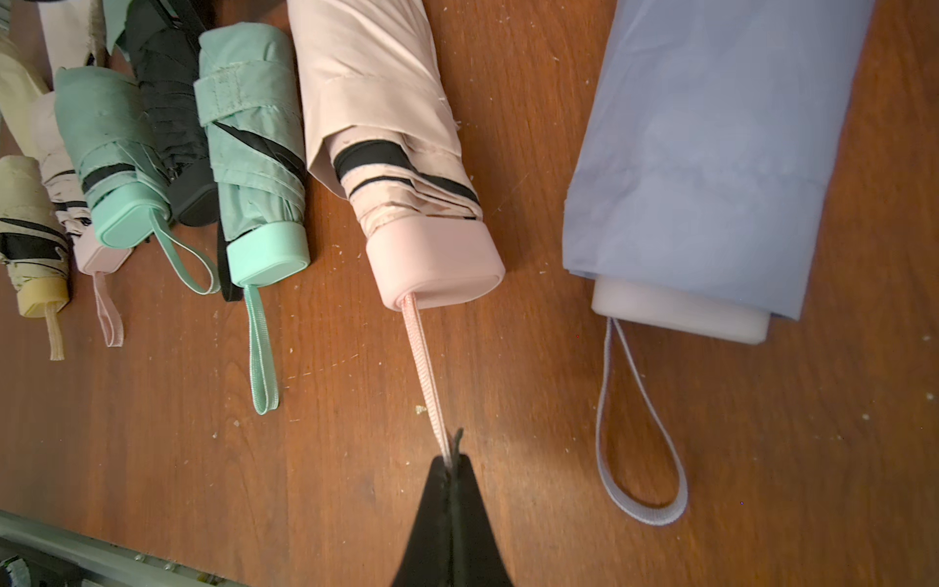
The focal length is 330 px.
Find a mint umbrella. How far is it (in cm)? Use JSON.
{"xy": [246, 86], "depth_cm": 20.1}
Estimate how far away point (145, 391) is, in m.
0.279
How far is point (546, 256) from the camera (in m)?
0.155
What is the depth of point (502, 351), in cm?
15.9
